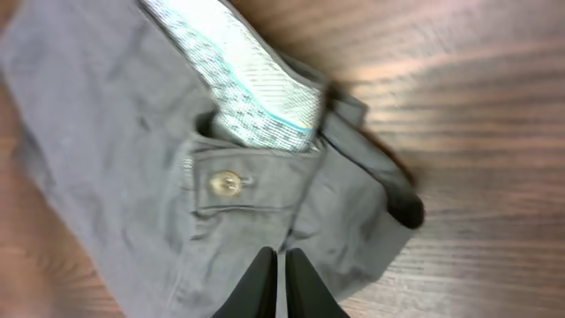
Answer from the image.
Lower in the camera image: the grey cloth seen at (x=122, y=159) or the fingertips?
The fingertips
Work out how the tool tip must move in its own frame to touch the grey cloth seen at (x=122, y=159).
Left 14.0 centimeters, down 3.4 centimeters, forward 15.4 centimeters
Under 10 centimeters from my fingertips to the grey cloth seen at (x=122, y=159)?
No
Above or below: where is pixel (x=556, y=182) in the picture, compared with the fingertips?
Above
